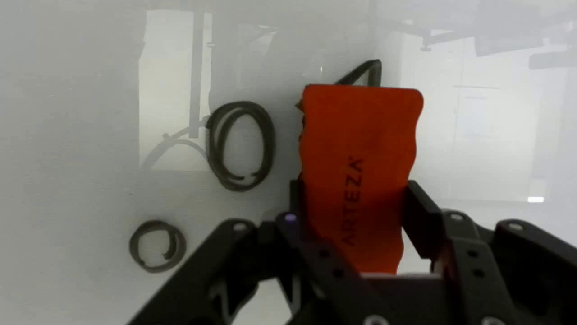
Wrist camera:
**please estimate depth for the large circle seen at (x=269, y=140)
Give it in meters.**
0.192m

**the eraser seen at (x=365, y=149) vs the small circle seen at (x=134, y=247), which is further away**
the small circle

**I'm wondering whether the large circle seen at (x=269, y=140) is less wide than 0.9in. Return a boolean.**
false

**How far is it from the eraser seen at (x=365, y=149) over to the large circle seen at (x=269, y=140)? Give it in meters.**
0.062m

